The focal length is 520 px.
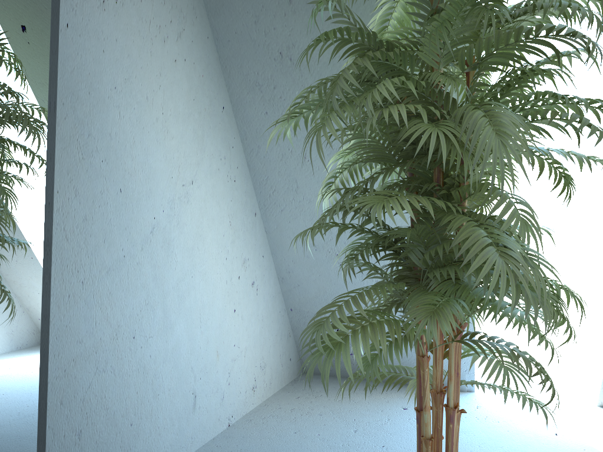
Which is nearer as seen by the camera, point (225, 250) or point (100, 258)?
point (100, 258)

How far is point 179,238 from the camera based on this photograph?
2.11 metres

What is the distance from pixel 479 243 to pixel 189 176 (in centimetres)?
141

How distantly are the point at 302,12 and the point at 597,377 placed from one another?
2559 millimetres

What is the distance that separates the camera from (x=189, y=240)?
2.18 m

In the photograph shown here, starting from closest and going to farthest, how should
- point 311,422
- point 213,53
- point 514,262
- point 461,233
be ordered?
point 514,262
point 461,233
point 213,53
point 311,422

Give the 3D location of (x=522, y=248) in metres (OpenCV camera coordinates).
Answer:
(0.47, 0.05, 1.11)

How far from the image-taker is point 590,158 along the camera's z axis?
1423 millimetres

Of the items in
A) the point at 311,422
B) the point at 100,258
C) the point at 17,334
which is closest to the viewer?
the point at 17,334

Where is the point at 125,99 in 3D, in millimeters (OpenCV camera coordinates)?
(-602, -431, 1781)

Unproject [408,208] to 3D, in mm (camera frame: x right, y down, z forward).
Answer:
(230, -37, 1119)

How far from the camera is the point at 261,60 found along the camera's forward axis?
2.34m

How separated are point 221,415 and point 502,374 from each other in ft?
6.45

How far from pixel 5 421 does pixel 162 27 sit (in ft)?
4.67

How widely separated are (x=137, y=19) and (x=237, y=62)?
612 millimetres

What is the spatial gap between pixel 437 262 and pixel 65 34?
4.07 feet

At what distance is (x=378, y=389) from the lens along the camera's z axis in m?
3.22

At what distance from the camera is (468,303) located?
1.24 metres

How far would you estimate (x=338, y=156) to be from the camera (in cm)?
181

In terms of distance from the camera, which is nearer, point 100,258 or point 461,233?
point 461,233

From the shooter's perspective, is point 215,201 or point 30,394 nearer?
point 30,394

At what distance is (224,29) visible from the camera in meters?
2.30

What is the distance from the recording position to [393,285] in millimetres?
1351
